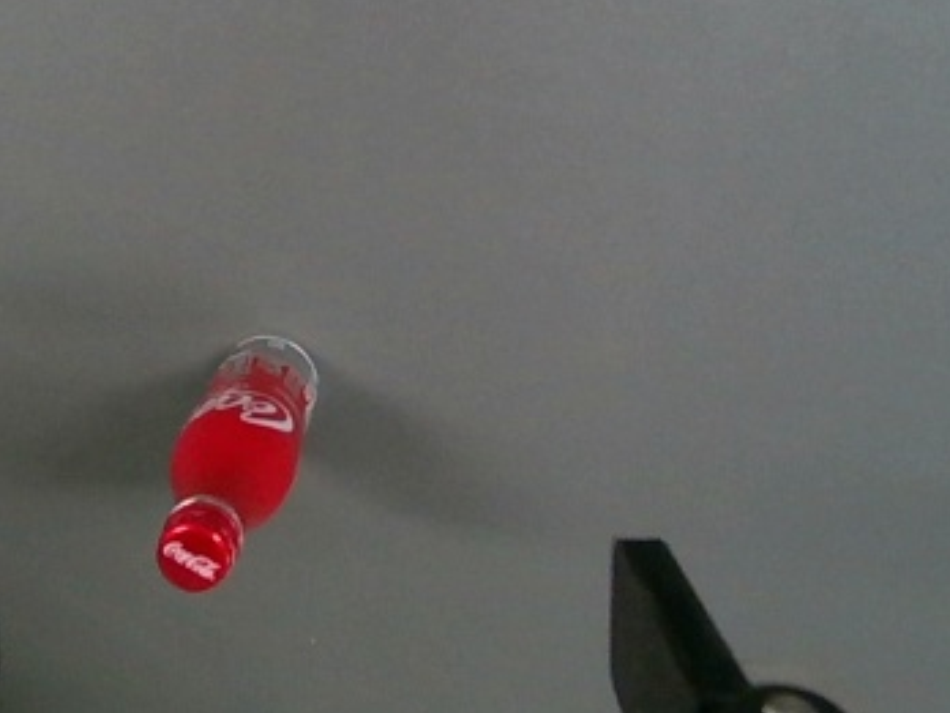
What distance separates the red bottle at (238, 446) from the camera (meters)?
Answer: 0.429m
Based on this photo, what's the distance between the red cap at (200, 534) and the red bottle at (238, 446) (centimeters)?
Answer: 5.2cm
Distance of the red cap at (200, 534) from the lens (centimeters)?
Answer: 38.2cm
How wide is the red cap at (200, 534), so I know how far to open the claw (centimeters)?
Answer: 2.9cm
